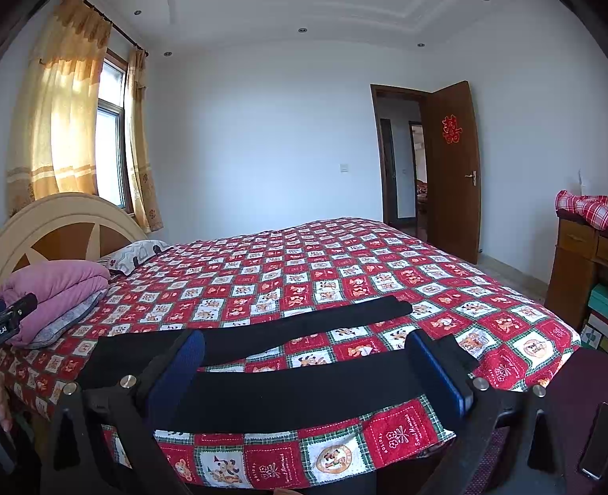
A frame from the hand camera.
1. How far is the brown door located at (451, 169) from me, looking through this camera (meters)?
2.38m.
2. Can you tell how far the spot at pixel (315, 209) is from the camera (meters)?
2.66m.
3. Guess how far the pants located at (301, 391) is from the lens. (Unit: meters)
0.36m.
4. What's the distance to the spot at pixel (170, 168) from the camera position (meters)?
2.30m.
5. Find the distance between the spot at pixel (185, 175) and the camera. (Unit: meters)
2.35m.
6. Depth estimate for the spot at pixel (186, 209), please. (Unit: meters)
2.44m.
